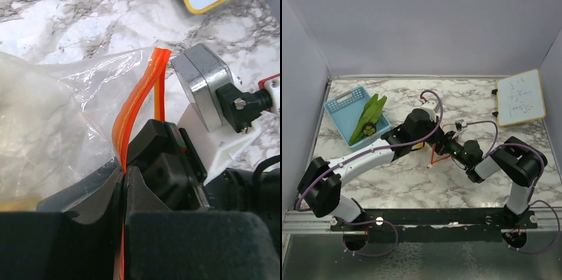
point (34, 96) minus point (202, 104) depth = 16.1 cm
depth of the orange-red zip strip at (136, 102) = 14.2 cm
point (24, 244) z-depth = 3.0 cm
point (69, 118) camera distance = 30.5 cm
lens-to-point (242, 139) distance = 13.8 cm
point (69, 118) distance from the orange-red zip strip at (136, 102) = 18.7 cm
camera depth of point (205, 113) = 13.6 cm
